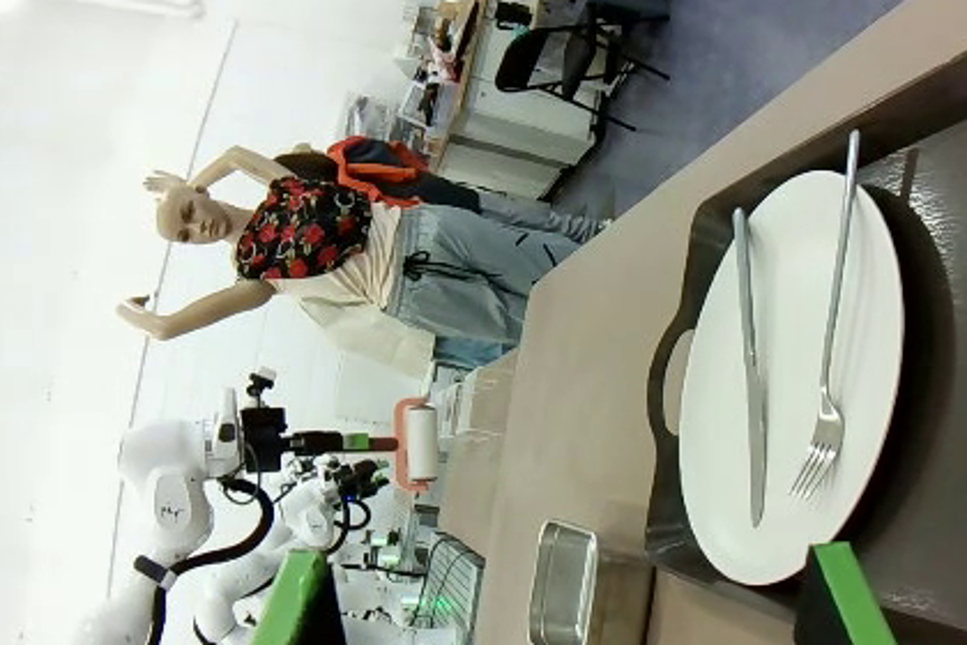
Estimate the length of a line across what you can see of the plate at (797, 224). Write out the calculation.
True size ≈ 25.2 cm
Edge pixels: (754, 583), (829, 172)
Apparent size = sqrt((829 - 754)^2 + (583 - 172)^2) = 418 px
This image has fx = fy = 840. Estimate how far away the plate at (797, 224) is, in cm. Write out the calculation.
Depth = focal length * true size / apparent size = 840 * 25.2 / 418 = 50.6 cm
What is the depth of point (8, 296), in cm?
356.9
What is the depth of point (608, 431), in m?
0.852
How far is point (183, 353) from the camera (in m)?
3.878
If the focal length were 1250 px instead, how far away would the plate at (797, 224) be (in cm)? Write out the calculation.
Depth = focal length * true size / apparent size = 1250 * 25.2 / 418 = 75.4 cm
